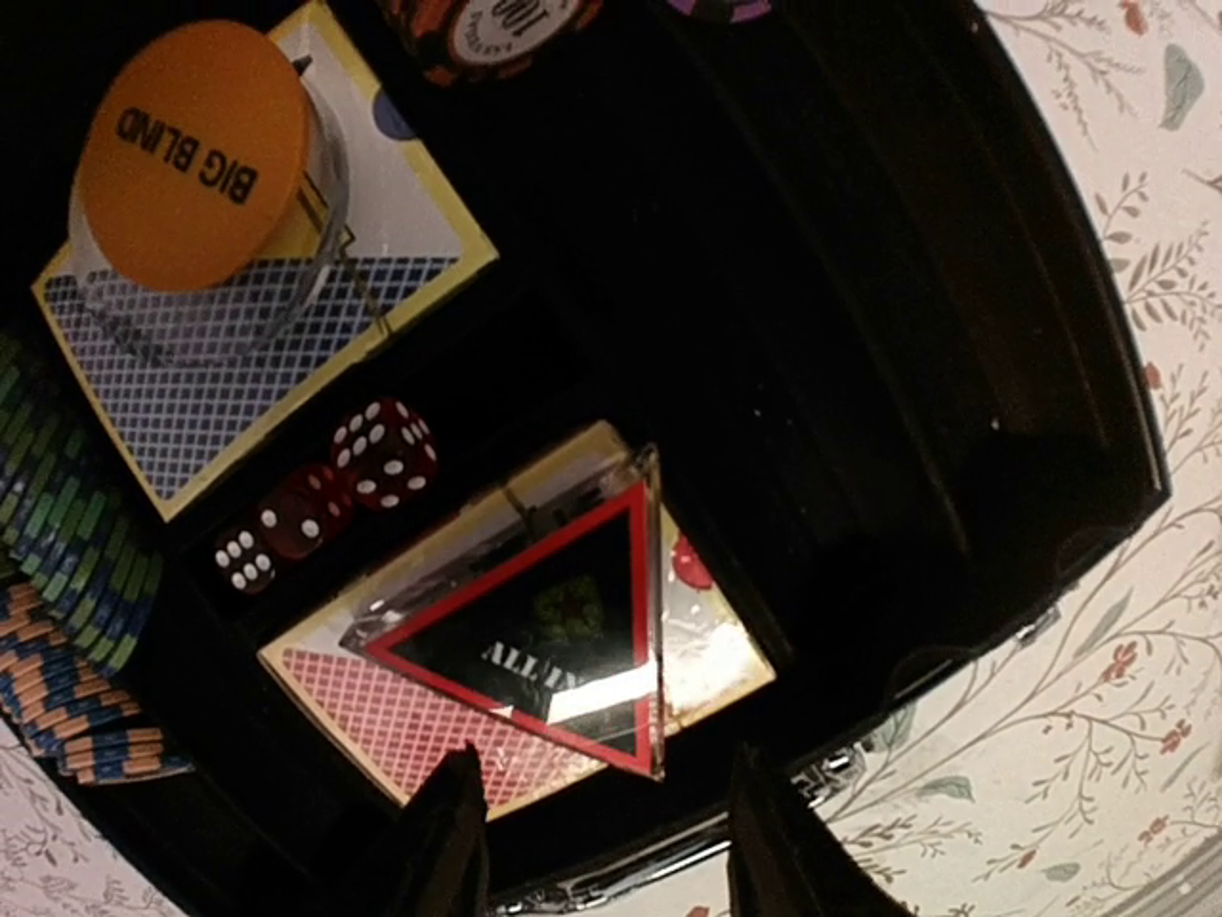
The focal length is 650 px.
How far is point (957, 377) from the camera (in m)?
0.129
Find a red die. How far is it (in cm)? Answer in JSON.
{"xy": [384, 453], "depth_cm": 11.7}
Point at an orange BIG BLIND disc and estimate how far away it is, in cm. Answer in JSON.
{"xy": [193, 163], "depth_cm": 8.7}
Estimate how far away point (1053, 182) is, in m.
0.097
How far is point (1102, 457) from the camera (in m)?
0.117
